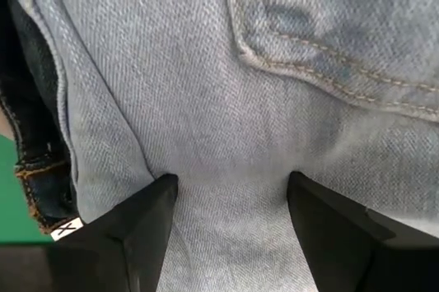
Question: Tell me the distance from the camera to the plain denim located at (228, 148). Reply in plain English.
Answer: From the lens, the plain denim located at (228, 148) is about 9.8 centimeters away.

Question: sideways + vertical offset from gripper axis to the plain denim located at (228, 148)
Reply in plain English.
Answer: The gripper is lined up with the plain denim located at (228, 148) once it moves 0.1 centimeters to the left and 2.1 centimeters up.

